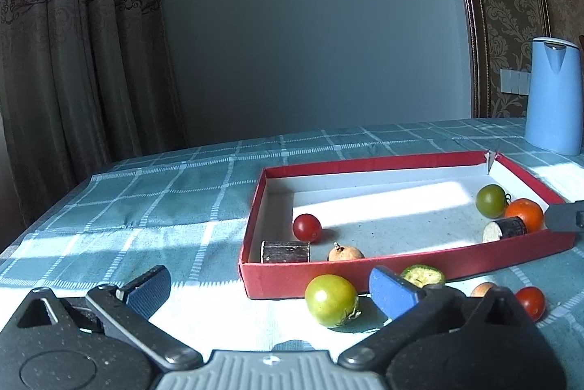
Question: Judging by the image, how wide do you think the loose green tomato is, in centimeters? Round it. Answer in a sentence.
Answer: The breadth of the loose green tomato is about 3 centimetres.

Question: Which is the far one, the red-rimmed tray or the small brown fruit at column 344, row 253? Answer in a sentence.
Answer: Depth comparison of the red-rimmed tray and the small brown fruit at column 344, row 253: the farther is the red-rimmed tray.

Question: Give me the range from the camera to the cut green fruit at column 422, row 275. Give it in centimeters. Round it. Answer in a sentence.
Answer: The distance between the camera and the cut green fruit at column 422, row 275 comes out to 17 centimetres.

